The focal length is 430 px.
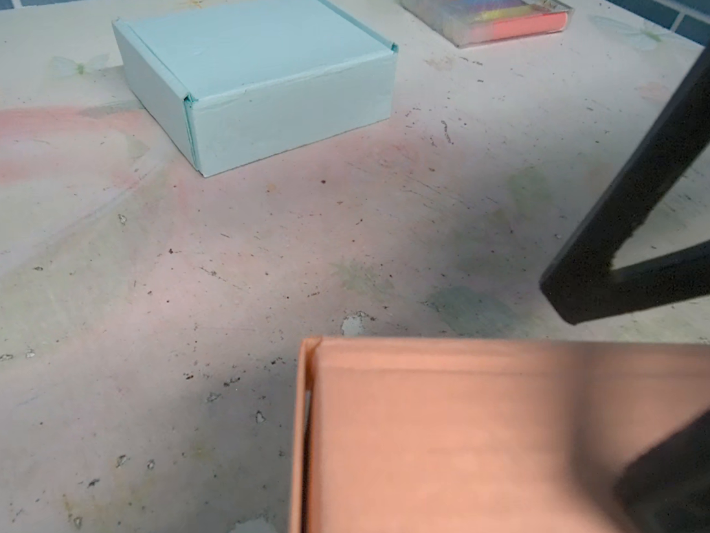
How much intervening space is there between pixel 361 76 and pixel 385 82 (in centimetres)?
2.4

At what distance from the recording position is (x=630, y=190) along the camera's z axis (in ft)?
0.35

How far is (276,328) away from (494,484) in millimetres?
145

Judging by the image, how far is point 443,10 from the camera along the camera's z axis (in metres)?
0.46

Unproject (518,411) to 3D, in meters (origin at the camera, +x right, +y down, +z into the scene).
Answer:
(0.030, 0.025, 0.079)

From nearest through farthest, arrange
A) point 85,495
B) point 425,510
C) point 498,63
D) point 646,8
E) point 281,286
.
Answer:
point 425,510 < point 85,495 < point 281,286 < point 498,63 < point 646,8

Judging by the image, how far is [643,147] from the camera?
105 mm

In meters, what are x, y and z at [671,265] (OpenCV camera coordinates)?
(0.075, 0.001, 0.110)

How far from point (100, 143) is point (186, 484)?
22.0 cm

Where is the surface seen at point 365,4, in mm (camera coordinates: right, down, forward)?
(7, -244, 490)

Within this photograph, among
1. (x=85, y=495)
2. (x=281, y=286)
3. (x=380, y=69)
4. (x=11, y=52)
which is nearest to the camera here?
(x=85, y=495)

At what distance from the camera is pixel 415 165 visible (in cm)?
30.7

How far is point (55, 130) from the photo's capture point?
28.2cm

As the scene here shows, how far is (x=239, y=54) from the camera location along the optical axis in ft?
0.94

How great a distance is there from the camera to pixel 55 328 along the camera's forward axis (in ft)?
0.61

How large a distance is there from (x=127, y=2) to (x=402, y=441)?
484 mm

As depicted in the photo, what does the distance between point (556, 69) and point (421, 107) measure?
0.536 feet

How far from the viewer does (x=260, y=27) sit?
313 mm

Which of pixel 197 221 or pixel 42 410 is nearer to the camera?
pixel 42 410

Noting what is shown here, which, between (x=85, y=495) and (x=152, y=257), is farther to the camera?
(x=152, y=257)

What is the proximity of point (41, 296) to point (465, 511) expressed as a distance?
210mm

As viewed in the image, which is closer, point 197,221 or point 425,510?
point 425,510

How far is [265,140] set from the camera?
0.930 feet
